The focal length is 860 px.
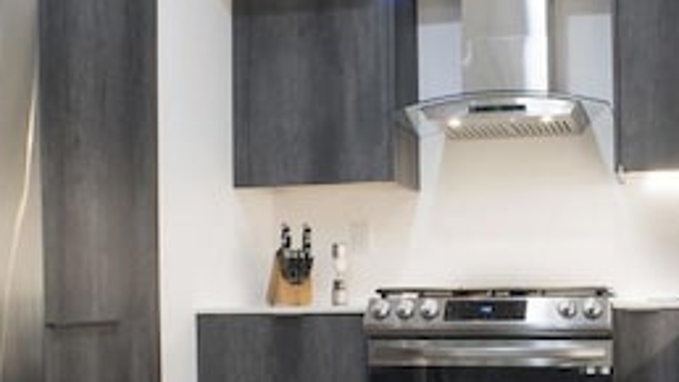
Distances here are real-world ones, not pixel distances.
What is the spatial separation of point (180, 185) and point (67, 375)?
86 cm

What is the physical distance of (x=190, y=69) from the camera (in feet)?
10.5

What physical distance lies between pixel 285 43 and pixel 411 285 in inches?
41.4

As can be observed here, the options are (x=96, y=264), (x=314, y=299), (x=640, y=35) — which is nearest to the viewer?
(x=96, y=264)

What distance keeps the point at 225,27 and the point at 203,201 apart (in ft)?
2.32

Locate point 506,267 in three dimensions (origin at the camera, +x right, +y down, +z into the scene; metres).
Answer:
(0.67, 0.30, 3.39)

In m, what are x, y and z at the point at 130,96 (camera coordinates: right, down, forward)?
(-0.60, -0.27, 2.76)

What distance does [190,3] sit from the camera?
325cm

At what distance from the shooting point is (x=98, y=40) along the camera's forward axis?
2.64m

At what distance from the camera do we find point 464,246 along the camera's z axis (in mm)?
3462

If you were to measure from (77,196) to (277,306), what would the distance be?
102cm

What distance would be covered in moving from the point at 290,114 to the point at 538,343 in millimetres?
1333

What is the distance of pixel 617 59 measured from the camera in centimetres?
305

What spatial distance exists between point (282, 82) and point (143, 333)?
1.17 meters

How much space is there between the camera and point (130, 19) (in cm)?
281

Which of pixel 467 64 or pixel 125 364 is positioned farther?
pixel 467 64

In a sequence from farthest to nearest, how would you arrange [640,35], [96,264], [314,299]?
[314,299] > [640,35] > [96,264]

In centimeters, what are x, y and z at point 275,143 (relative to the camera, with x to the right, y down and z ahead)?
(-23, -17, 343)

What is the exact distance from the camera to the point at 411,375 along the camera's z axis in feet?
9.28

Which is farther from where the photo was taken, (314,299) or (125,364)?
(314,299)

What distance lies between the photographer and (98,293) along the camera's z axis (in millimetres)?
2542

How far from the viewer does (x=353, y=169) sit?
3.32 meters
